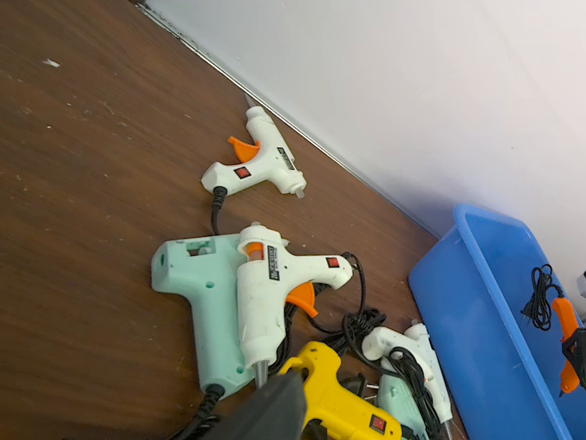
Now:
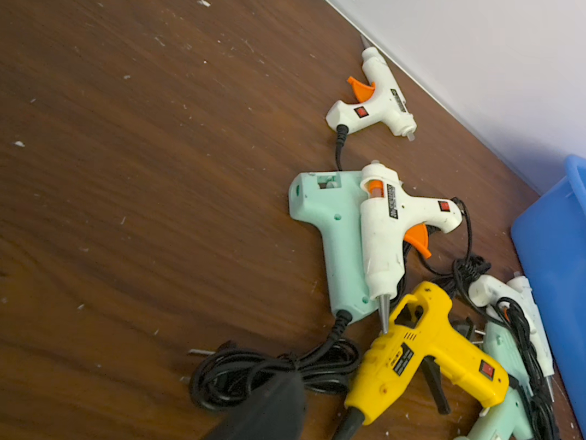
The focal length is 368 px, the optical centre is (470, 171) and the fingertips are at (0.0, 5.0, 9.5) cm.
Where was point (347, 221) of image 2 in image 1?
[221, 288]
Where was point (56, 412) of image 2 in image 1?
out of view
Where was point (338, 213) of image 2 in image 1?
[210, 281]
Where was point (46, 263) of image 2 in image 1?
out of view
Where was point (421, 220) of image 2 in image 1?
[306, 279]
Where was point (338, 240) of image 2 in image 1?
[210, 309]
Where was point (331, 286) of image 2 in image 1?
[200, 360]
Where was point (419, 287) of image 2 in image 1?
[305, 348]
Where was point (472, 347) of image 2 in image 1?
[362, 403]
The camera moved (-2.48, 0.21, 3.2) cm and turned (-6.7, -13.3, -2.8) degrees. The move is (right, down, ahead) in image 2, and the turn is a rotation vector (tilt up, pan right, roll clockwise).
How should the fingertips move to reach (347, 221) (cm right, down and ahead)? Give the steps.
In image 1: (221, 288)
Lens distortion: small
Corrected for the turn = (221, 288) rotated by (6.7, 13.3, 2.8) degrees = (331, 223)
Shift in x = 331 - 347 = -16 px
Pixels from centre = 331 - 470 = -139 px
Depth = (focal length * move right - pixels from centre * move ahead) / shift = (368 * (-2.48) - (-139) * 3.2) / (-16) = (-912.64 - (-444.8)) / (-16) = -467.84 / (-16) = 29.2 cm
Right of the camera: about -9.8 cm
Down from the camera: about 3.7 cm
Offset = (right, down, depth) - fingertips = (-9.8, 3.7, 29.2) - (0.0, 5.0, 9.5) = (-9.8, -1.3, 19.7) cm
Between the fingers? no
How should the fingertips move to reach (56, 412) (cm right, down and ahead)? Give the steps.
In image 1: out of view, so can't triangulate
Estimated depth: about 15.8 cm
Right of the camera: about -18.0 cm
Down from the camera: about 9.6 cm
Offset = (right, down, depth) - fingertips = (-18.0, 9.6, 15.8) - (0.0, 5.0, 9.5) = (-18.0, 4.6, 6.3) cm
Between the fingers? no
